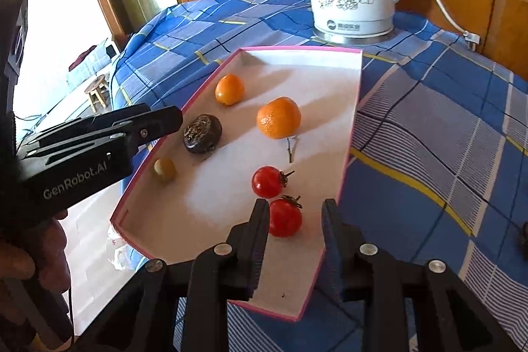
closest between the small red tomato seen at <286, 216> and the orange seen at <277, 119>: small red tomato
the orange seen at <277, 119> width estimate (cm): 4.1
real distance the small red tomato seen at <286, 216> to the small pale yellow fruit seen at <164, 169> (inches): 5.2
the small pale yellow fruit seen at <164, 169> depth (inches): 7.9
